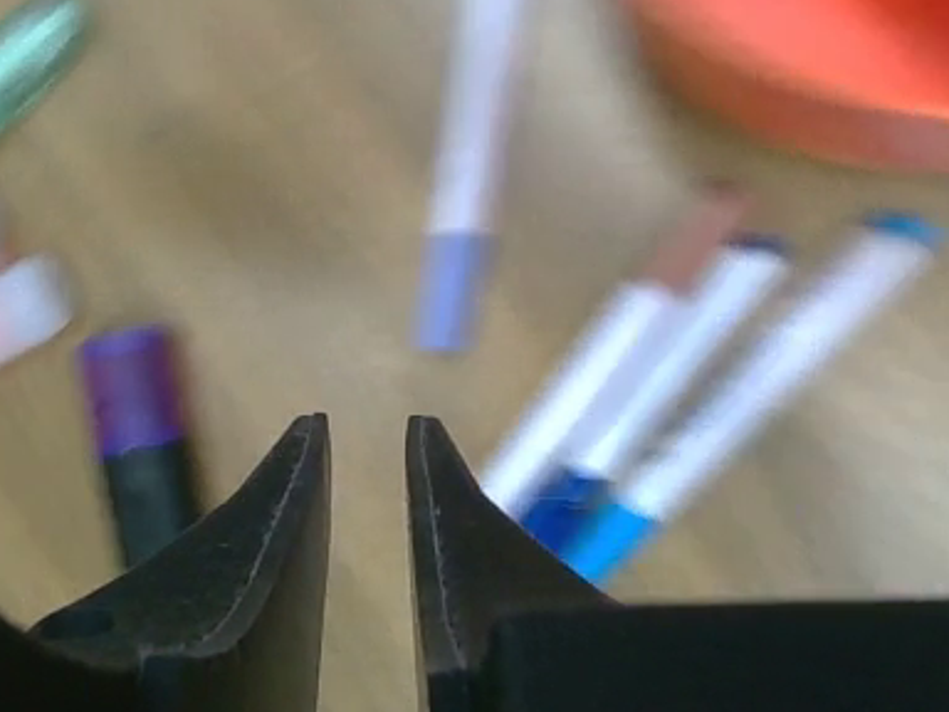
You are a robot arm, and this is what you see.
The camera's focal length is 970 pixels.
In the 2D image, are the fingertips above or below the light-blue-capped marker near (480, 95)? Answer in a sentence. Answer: The fingertips appear below the light-blue-capped marker near (480, 95) in the 2D image.
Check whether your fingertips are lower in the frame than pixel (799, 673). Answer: No.
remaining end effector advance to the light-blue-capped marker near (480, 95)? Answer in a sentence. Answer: The approach depth from the fingertips to the light-blue-capped marker near (480, 95) is about 11.8 cm.
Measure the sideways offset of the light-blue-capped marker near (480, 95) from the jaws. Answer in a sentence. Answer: Centering the tool tip on the light-blue-capped marker near (480, 95) calls for a sideways translation of 2.6 cm to the right.
